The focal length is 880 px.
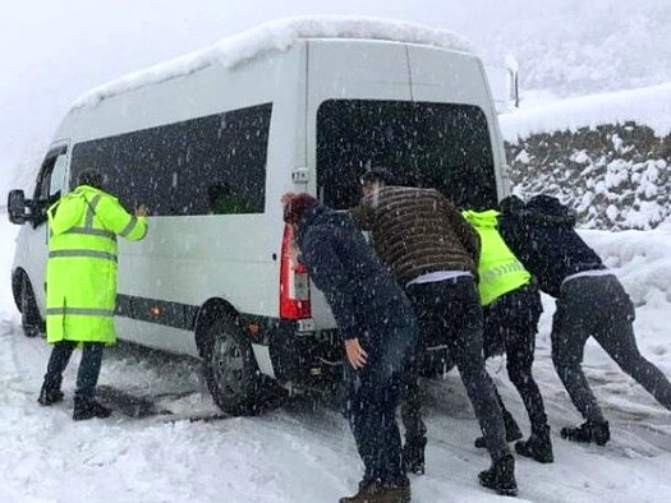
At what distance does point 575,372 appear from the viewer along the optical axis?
534 centimetres

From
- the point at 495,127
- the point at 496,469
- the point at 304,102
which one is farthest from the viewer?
the point at 495,127

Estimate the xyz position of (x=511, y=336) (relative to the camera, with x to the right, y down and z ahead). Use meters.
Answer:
(1.02, 0.49, 5.10)

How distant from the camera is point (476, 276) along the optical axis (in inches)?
188

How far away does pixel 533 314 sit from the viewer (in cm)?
504

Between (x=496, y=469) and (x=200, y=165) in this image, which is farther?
(x=200, y=165)

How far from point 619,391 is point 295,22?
12.5 ft

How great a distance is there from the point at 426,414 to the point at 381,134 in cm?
200

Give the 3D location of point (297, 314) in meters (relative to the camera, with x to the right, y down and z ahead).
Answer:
(-0.23, 0.38, 5.32)

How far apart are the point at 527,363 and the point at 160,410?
2.74 meters

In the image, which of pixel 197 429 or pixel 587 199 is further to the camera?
pixel 587 199

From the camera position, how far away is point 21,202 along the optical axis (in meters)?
8.34

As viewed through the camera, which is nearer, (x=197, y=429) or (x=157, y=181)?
(x=197, y=429)

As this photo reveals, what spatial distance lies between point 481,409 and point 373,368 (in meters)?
0.73

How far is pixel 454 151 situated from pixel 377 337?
7.46 feet

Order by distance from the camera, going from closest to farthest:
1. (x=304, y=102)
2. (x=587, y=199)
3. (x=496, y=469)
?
(x=496, y=469) → (x=304, y=102) → (x=587, y=199)

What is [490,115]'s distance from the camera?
6315mm

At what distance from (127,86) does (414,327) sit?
13.7 ft

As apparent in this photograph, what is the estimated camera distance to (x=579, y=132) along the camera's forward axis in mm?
15101

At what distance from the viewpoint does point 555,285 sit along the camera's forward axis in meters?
5.29

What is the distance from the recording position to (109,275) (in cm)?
639

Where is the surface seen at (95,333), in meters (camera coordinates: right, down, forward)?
(-1.71, 0.59, 6.23)

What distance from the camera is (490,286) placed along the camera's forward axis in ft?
16.2
